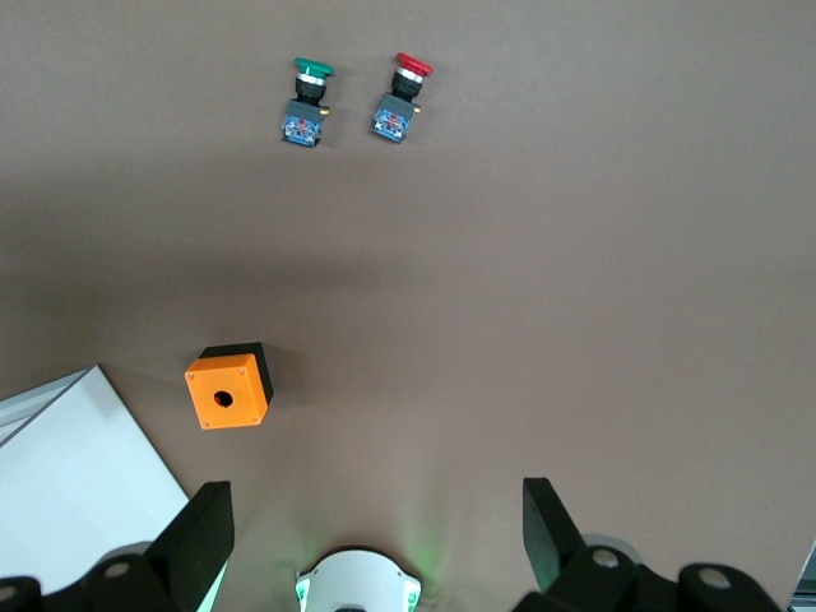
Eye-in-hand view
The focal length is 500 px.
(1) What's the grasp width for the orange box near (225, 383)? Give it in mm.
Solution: 82 mm.
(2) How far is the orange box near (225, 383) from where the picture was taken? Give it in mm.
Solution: 557 mm.
